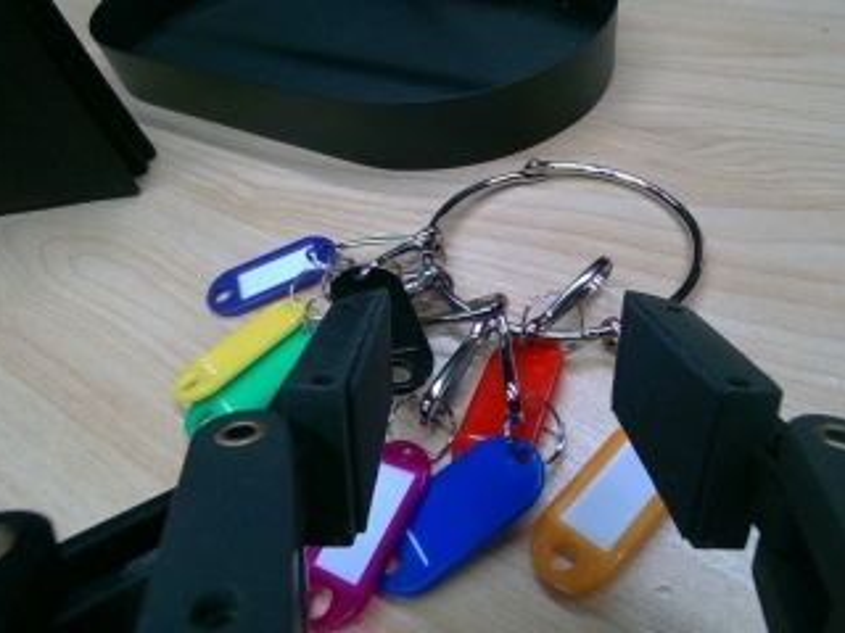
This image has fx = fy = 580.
1. If a robot told to pick up whichever of the yellow tag @ x=278, y=320 or the red tag @ x=540, y=354 is on the right grabbed the wrong one, which did it grab?
the yellow tag
2. If the image is read out row by row starting from the top, is the yellow tag @ x=278, y=320 reached after the blue tag @ x=484, y=491?
no
3. Reading this photo right to left, which comes first, the yellow tag @ x=278, y=320 or the red tag @ x=540, y=354?
the red tag
4. Scanning the photo from top to bottom, which of the red tag @ x=540, y=354 or the blue tag @ x=484, y=491 would you reach last?
the blue tag
